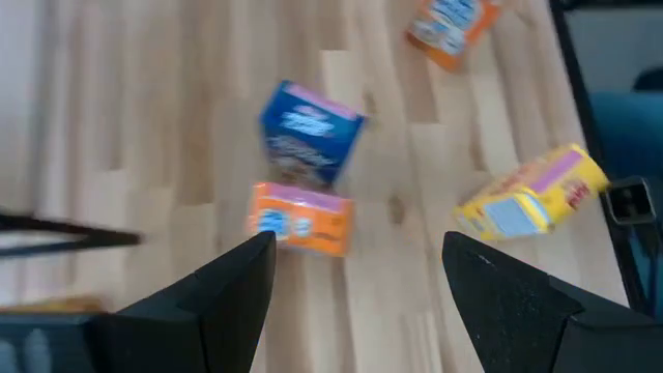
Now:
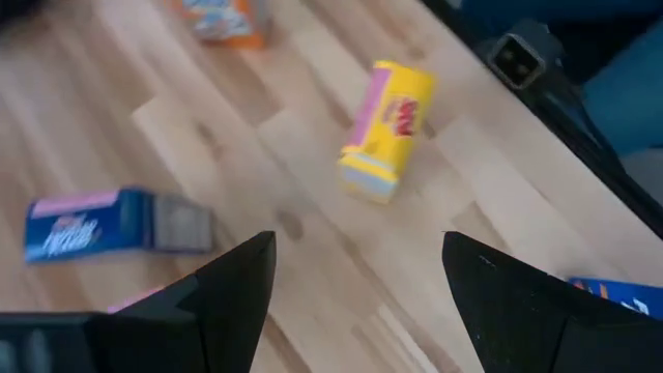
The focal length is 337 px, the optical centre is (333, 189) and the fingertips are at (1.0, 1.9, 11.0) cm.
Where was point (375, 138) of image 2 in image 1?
[551, 195]
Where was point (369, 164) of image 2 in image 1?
[536, 209]
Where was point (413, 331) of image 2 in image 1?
[442, 338]
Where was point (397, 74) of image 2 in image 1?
[585, 162]
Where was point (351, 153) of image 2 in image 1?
[528, 195]
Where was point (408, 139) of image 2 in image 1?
[571, 211]
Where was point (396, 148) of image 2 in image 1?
[561, 211]
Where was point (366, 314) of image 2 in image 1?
[415, 311]
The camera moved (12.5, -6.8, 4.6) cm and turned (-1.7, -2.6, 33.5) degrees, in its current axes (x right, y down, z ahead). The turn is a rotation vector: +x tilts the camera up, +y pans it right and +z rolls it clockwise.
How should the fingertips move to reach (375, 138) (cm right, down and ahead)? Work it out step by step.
Same point in image 1: (551, 195)
Lens distortion: small
With the camera's turn undone = (551, 195) rotated by (1.7, 2.6, -33.5) degrees = (536, 56)
Parallax in x = 536 − 375 = 161 px
Pixels from centre = 536 − 333 = 203 px
Depth = (focal length × move right − pixels from centre × move ahead) / parallax = (337 × 12.5 − 203 × 4.6) / 161 = (4212.5 − 933.8) / 161 = 3278.7 / 161 = 20.4 cm
Right of the camera = (x − centre x) × depth / focal length = (375 − 333) × 20.4 / 337 = 2.5 cm
Down from the camera = (y − centre y) × depth / focal length = (138 − 189) × 20.4 / 337 = -3.1 cm
From the fingertips = (right, down, depth) − fingertips = (2.5, -3.1, 20.4) − (1.0, 1.9, 11.0) = (1.5, -5.0, 9.4) cm
Is that point where the fingertips would close? no
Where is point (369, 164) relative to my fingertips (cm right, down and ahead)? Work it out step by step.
Same point in image 1: (536, 209)
Lens distortion: small
With the camera's turn undone = (536, 209) rotated by (1.7, 2.6, -33.5) degrees = (531, 77)
Parallax in x = 531 − 369 = 162 px
Pixels from centre = 531 − 333 = 198 px
Depth = (focal length × move right − pixels from centre × move ahead) / parallax = (337 × 12.5 − 198 × 4.6) / 162 = (4212.5 − 910.8) / 162 = 3301.7 / 162 = 20.4 cm
Right of the camera = (x − centre x) × depth / focal length = (369 − 333) × 20.4 / 337 = 2.2 cm
Down from the camera = (y − centre y) × depth / focal length = (164 − 189) × 20.4 / 337 = -1.5 cm
From the fingertips = (right, down, depth) − fingertips = (2.2, -1.5, 20.4) − (1.0, 1.9, 11.0) = (1.2, -3.4, 9.4) cm
Is that point where the fingertips would close? no
